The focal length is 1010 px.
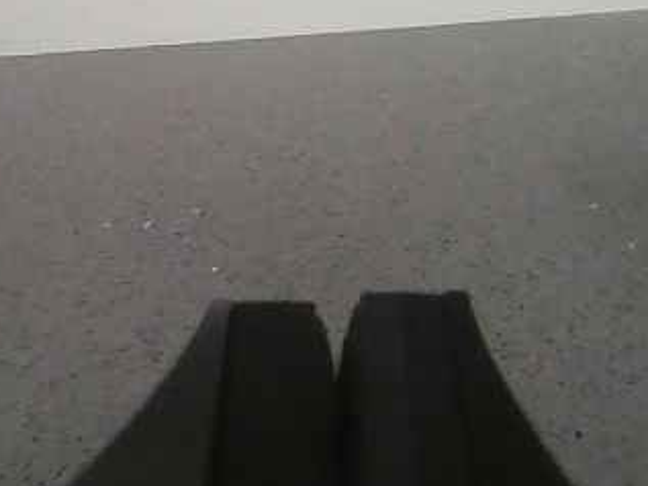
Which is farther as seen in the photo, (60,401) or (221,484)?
(60,401)

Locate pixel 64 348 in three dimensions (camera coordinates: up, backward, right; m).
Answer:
(-0.035, -0.347, -0.087)

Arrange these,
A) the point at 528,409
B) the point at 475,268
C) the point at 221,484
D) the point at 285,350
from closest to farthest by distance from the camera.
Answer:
1. the point at 221,484
2. the point at 285,350
3. the point at 528,409
4. the point at 475,268

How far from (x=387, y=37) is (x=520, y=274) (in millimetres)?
308

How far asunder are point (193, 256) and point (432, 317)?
0.298m

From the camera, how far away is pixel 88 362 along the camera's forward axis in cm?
33.9

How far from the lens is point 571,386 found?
30.9 cm

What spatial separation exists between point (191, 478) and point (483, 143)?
0.412 m

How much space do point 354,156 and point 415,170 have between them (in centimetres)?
3.5

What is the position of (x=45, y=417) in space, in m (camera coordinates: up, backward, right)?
(-0.052, -0.314, -0.084)

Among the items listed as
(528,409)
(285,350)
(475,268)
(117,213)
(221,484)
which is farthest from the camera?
(117,213)

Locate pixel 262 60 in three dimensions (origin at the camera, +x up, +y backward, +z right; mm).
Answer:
(113, -617, -39)

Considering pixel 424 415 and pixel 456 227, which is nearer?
pixel 424 415

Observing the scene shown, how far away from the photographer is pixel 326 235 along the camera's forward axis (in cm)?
40.6

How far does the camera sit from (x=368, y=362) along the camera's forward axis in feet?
0.331

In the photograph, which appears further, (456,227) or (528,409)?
(456,227)

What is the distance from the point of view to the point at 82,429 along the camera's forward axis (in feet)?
1.010

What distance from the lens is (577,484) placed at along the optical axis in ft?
0.912

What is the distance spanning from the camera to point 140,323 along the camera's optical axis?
0.358 meters

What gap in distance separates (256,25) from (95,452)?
16.37 inches

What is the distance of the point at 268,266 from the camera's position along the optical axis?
1.270 ft

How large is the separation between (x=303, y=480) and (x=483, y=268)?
295 mm

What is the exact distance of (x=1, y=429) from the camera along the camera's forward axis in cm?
31.1
